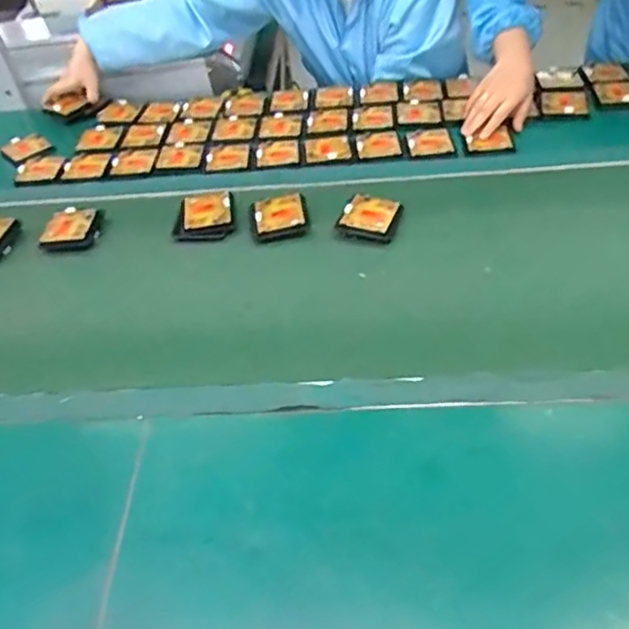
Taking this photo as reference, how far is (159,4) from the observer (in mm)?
1194

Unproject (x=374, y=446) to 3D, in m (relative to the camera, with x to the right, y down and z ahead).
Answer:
(0.064, 0.141, 0.660)

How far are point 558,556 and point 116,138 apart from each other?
40.01 inches

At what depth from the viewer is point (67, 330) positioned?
0.888 meters

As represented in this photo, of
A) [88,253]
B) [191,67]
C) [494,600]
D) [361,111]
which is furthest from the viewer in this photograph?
[191,67]

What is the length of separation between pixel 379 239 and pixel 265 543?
1.489 feet

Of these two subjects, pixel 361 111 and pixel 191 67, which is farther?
pixel 191 67

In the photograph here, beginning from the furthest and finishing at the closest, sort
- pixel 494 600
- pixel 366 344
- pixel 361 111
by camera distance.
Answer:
pixel 361 111
pixel 366 344
pixel 494 600

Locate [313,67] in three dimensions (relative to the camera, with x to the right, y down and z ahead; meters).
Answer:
(-0.002, -0.541, 1.426)

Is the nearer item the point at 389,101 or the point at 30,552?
the point at 30,552

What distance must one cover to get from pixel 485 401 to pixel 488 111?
22.23 inches

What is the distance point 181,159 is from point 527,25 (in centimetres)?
61.4

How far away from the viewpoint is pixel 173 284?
90.0 centimetres

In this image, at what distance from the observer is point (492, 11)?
1065mm

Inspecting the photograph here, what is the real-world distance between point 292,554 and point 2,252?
2.244 feet

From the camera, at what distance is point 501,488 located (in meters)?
0.632

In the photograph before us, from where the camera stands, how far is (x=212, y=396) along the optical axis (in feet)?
2.389

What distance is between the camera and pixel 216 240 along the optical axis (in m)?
0.936

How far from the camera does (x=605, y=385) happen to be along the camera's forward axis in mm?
690

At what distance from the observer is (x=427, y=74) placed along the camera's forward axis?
4.066 feet

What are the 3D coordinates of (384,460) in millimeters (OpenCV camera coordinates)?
(74, 153, 647)

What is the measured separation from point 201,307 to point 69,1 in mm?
1093

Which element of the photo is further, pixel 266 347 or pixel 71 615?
pixel 266 347
